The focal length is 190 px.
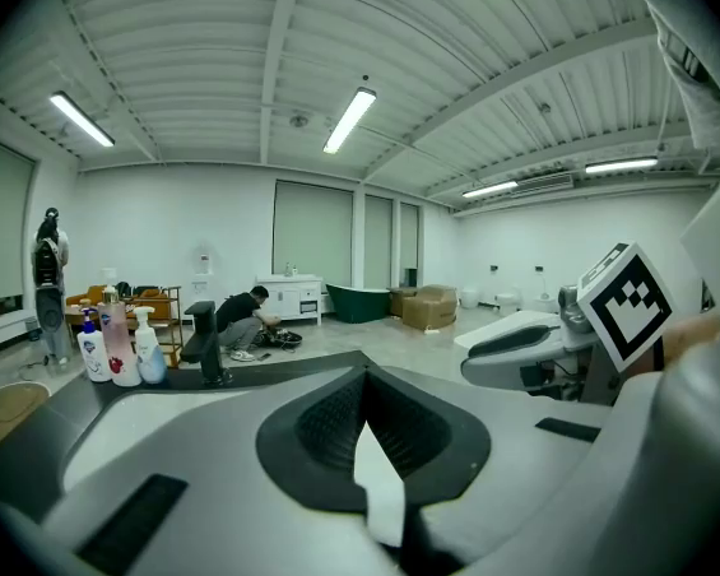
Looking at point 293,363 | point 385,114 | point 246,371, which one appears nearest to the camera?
point 246,371

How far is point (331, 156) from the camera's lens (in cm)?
293.7

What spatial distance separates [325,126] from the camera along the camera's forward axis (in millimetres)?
2116

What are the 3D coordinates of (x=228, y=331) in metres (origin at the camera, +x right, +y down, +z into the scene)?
(-1.383, 0.482, 1.810)

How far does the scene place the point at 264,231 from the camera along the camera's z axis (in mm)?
3079

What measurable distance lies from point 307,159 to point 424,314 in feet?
11.097

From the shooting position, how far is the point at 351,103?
139.6cm

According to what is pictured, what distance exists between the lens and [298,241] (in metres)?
3.433

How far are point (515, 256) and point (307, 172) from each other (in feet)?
16.539

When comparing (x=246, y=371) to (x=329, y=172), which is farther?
(x=329, y=172)

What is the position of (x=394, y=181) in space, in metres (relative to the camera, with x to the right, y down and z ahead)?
(0.764, -2.362, 3.880)

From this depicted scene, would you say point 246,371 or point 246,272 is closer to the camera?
point 246,371

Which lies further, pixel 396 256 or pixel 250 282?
pixel 396 256

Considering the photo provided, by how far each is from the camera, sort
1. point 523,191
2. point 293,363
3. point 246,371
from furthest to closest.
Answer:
point 523,191 > point 293,363 > point 246,371

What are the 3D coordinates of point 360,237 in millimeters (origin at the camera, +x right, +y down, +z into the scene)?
(-1, -1044, 3901)

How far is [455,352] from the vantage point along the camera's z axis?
3.754 feet

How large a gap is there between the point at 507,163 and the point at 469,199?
2.133 metres

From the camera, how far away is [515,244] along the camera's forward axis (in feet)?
12.598

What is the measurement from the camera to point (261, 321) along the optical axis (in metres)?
2.101

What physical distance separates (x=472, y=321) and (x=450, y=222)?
3.050 metres

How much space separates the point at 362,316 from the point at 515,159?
3.884m

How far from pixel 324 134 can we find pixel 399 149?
45.77 inches

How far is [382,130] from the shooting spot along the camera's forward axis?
2190mm
